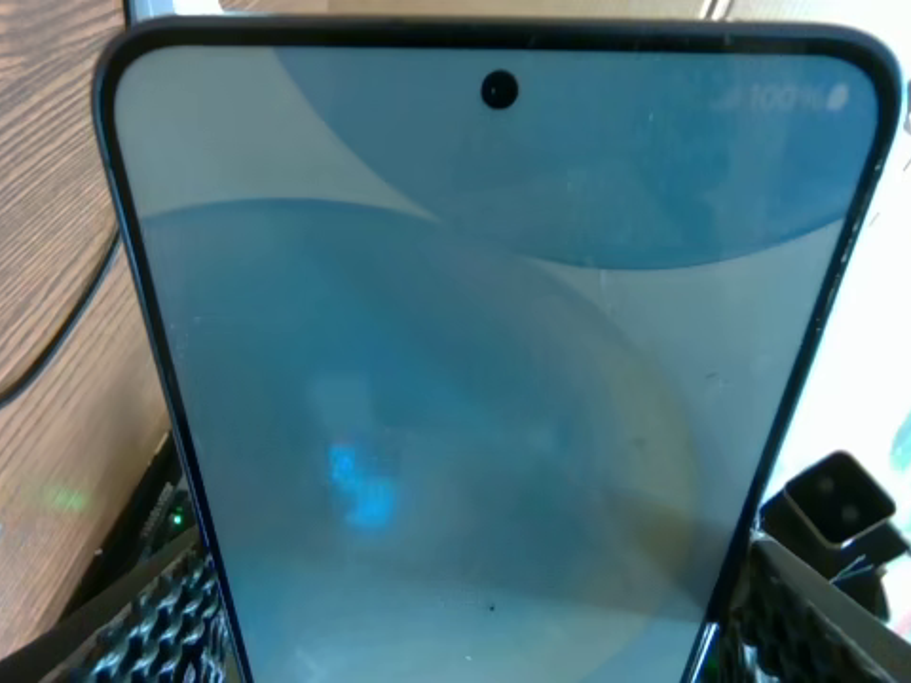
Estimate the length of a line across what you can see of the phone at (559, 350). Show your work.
Physical span ≈ 7.5 cm
Edge pixels: (154, 350), (813, 350)
Span in pixels = 813 − 154 = 659 px
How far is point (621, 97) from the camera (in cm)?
5.8
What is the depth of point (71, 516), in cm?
36.1
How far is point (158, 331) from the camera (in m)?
0.069
